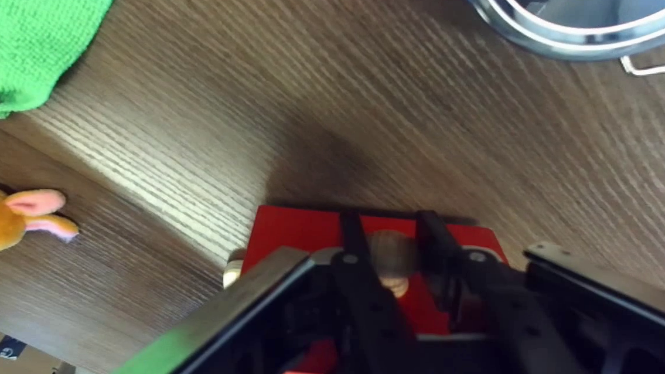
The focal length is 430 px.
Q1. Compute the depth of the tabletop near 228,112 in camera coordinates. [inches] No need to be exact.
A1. The tabletop near 228,112 sits about 8 in away.

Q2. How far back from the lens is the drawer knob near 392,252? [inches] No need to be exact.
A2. Looks like 6 in.

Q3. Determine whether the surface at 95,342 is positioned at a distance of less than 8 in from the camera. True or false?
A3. false

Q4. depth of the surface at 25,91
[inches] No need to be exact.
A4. Maybe 7 in.

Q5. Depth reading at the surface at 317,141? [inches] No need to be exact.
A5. It's roughly 8 in from the lens.

